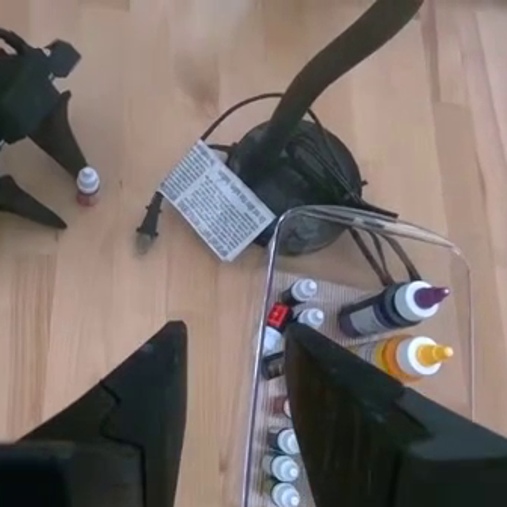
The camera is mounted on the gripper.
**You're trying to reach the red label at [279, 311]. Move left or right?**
Confirmed: right.

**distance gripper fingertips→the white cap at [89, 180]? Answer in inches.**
It measures 13.0 inches.

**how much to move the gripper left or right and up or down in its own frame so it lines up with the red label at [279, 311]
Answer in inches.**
Move the gripper 2.5 inches right and 4.8 inches down.

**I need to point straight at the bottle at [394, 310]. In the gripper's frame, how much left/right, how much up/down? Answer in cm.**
In the tool frame, pointing the fingers straight at the bottle at [394, 310] calls for a shift of 14.2 centimeters right and 10.1 centimeters down.

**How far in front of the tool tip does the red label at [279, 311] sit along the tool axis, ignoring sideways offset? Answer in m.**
0.283 meters or so.

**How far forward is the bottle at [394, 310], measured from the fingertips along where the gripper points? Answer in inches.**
Roughly 9.3 inches.

